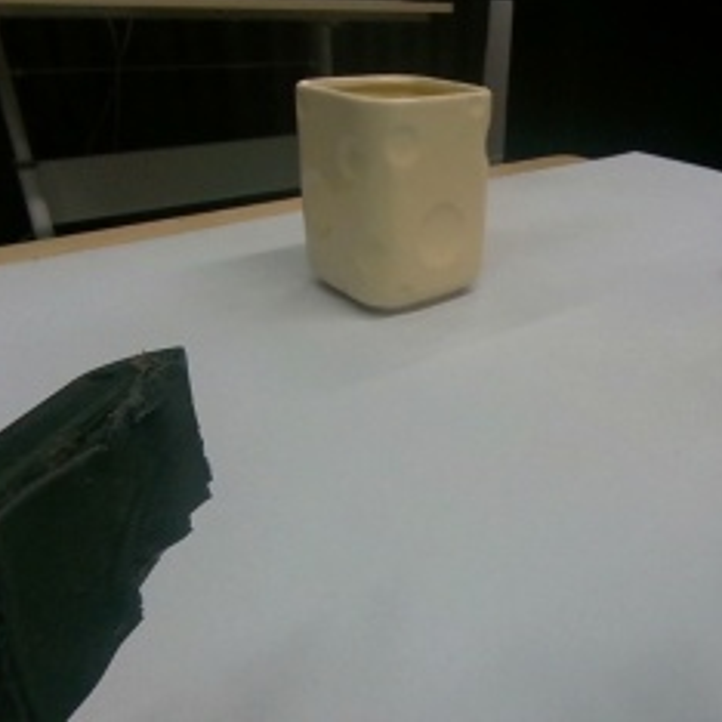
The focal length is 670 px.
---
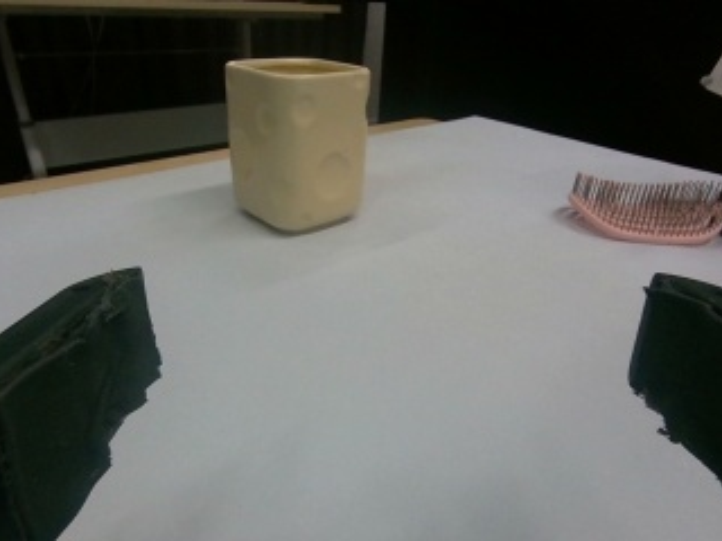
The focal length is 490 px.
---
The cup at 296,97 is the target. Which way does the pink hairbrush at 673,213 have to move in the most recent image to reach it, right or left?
left
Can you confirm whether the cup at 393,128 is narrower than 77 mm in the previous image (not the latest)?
no
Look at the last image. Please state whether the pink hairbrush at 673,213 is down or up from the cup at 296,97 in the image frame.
down
